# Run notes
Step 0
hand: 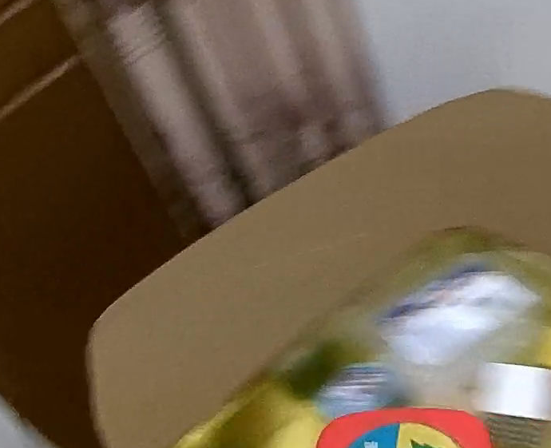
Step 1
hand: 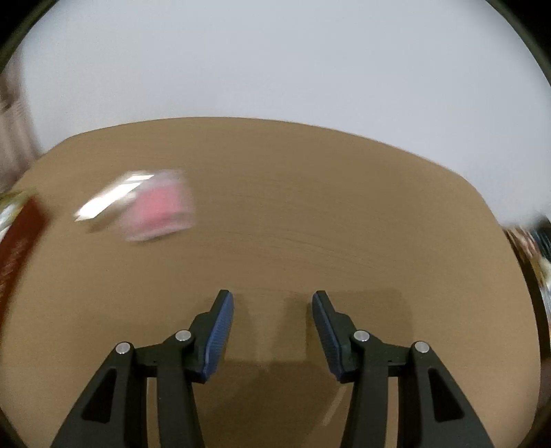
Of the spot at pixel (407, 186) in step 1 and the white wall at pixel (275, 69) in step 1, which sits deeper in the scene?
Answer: the white wall at pixel (275, 69) in step 1
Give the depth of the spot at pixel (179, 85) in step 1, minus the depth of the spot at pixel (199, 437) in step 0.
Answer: 3.8 inches
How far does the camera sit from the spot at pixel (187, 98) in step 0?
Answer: approx. 32.5 inches
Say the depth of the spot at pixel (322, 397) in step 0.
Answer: approx. 9.5 inches
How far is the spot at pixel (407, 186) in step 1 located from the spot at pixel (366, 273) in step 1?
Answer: approx. 6.8 inches
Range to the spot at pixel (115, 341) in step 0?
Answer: approx. 17.0 inches
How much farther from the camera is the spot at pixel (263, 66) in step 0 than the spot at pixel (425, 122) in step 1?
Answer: 21.8 inches
